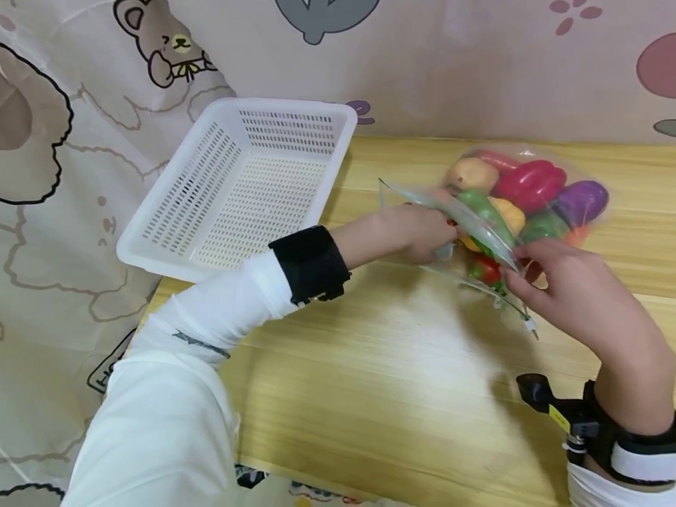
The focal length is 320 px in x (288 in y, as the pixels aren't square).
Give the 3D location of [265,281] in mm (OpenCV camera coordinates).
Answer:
(-60, 26, 265)

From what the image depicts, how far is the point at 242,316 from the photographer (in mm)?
265

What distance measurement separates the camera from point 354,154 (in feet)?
1.931

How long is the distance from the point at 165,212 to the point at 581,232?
574mm

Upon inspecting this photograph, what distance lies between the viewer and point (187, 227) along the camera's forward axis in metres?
0.531

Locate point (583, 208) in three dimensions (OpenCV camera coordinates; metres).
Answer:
(0.298, -0.060, 0.390)

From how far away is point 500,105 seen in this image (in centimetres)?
46.8

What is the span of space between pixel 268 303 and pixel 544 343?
0.347m

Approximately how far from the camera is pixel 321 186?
1.466 feet

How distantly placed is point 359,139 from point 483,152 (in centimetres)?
22.0

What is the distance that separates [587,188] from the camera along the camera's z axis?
41.2 centimetres

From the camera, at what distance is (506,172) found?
0.457 m

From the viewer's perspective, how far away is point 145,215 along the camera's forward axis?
18.50 inches

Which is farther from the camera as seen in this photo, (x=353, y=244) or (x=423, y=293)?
(x=423, y=293)

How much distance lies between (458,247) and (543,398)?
230mm

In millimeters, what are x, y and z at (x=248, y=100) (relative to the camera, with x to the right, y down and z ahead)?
(-151, -285, 544)

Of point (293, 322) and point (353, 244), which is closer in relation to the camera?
point (353, 244)

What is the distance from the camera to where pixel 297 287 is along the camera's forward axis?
277mm

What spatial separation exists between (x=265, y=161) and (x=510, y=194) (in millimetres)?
414

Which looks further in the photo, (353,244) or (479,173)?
(479,173)

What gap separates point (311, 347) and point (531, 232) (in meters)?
0.327
